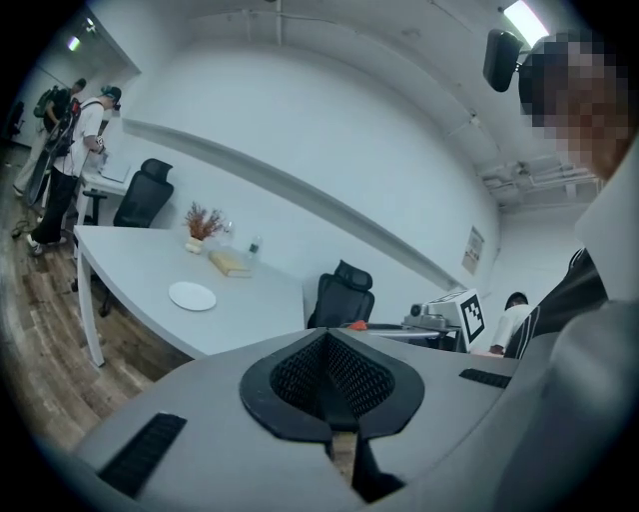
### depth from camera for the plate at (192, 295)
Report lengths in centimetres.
The camera is 39.2cm from the plate at (192, 295).

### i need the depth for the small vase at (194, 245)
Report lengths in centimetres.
The depth is 67.3cm.

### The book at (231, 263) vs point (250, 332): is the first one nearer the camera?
no

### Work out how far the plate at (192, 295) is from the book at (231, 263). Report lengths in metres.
0.371m or so.

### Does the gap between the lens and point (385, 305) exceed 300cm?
no

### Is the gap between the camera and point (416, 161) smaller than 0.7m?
no

